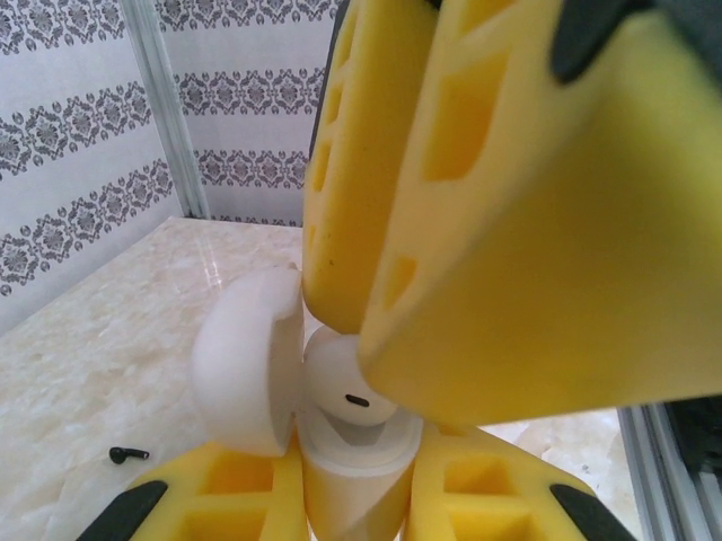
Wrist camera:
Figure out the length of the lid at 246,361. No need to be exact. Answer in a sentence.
I'd put the lid at 246,361 at 3 cm.
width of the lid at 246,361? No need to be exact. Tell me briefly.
Looks like 2 cm.
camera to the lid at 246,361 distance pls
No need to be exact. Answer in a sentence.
I'd estimate 6 cm.
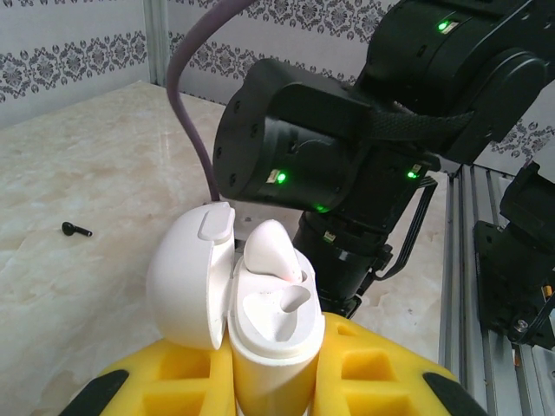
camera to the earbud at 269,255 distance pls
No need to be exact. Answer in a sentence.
I'd estimate 9 cm.
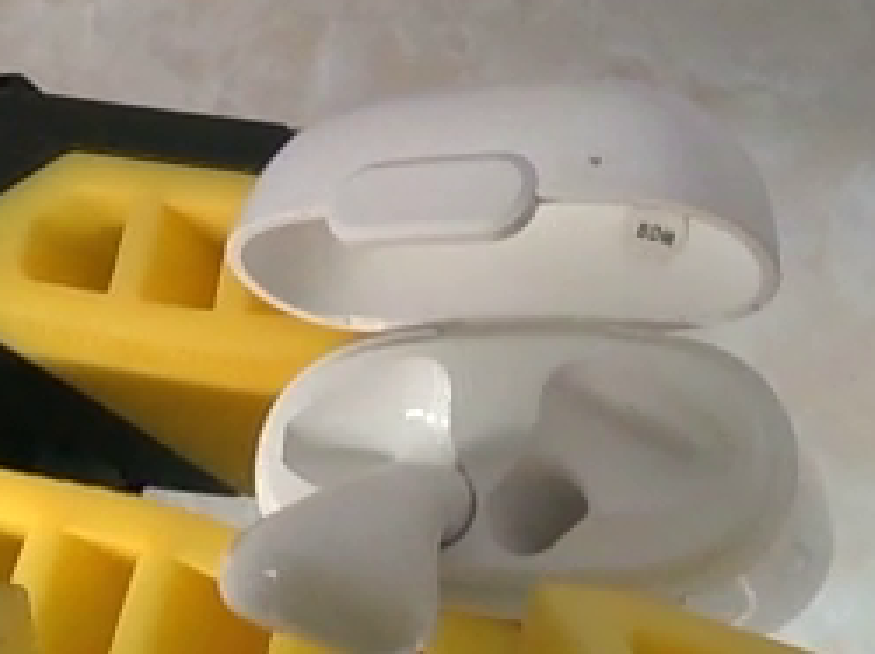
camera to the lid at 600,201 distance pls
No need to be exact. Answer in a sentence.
I'd estimate 10 cm.
